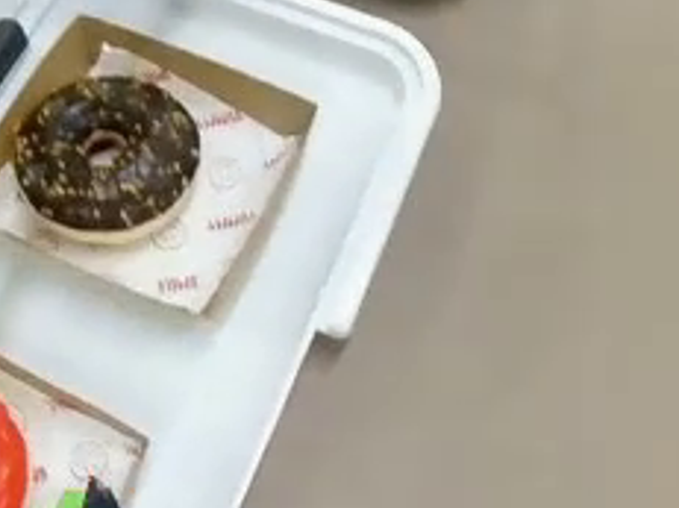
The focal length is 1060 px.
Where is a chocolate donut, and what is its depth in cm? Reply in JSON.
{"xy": [104, 157], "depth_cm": 52.3}
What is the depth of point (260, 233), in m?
0.524
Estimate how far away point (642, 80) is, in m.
0.609
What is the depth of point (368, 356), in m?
0.514
